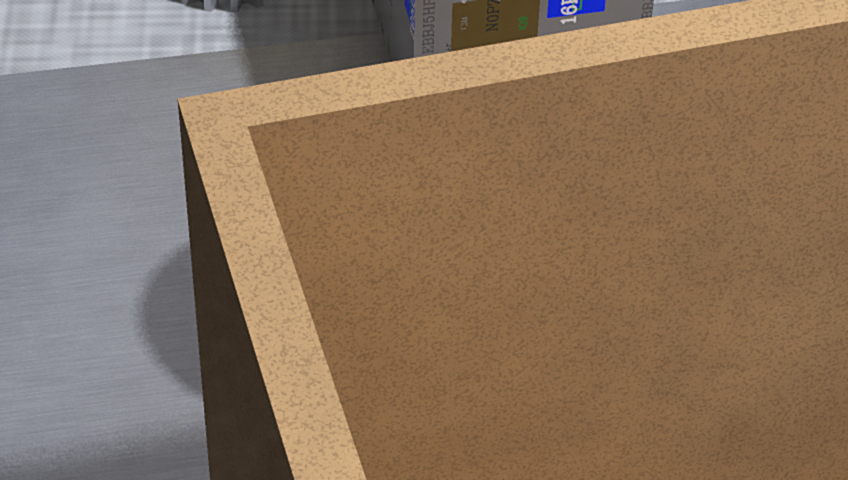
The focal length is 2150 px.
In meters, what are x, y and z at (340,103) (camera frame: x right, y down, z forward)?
(-0.017, -0.027, 0.428)

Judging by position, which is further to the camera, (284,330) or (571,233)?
(571,233)

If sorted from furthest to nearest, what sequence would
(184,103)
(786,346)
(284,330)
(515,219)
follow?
(786,346) → (515,219) → (184,103) → (284,330)

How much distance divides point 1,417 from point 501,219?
0.192m

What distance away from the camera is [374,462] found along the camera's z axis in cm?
50.8

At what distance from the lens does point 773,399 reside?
1.756 ft

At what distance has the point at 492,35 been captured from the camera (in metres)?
0.653

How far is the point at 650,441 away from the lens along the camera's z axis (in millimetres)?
533

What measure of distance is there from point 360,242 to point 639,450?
4.59 inches

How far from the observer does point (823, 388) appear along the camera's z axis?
0.538m

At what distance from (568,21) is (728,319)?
17.3 cm

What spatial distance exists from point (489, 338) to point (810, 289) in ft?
0.262

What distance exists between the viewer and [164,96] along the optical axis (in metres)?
0.684

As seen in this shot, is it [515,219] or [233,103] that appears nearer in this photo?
[233,103]

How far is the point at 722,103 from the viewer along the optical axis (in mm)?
456

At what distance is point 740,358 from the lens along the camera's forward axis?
52.0 cm

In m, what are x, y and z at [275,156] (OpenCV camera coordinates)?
(-0.030, -0.017, 0.430)

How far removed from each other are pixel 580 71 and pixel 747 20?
39 millimetres

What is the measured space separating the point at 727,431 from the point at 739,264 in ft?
0.202

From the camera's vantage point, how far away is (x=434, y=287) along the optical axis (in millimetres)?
471

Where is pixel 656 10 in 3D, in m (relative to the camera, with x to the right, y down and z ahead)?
(0.078, -0.077, 0.719)

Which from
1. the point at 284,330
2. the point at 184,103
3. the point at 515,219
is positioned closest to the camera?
the point at 284,330
